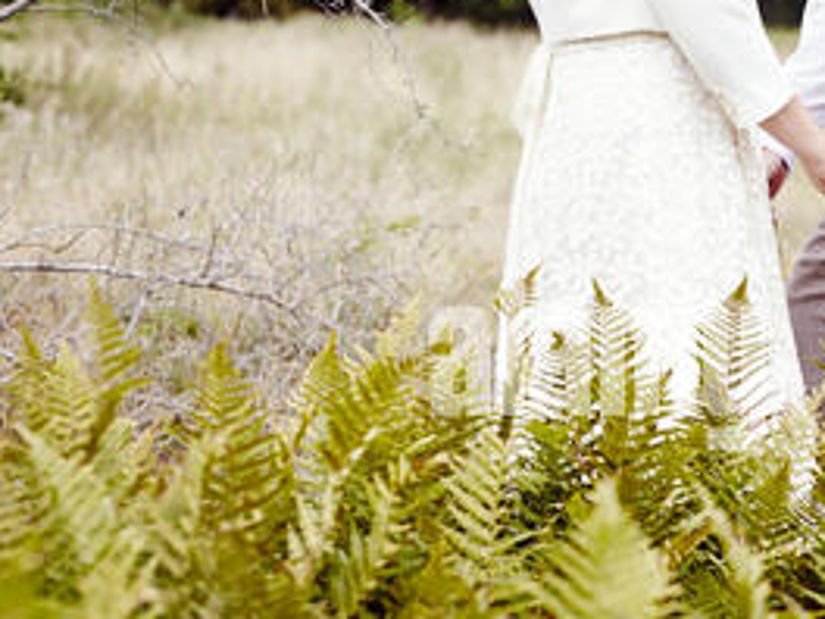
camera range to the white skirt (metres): 2.26
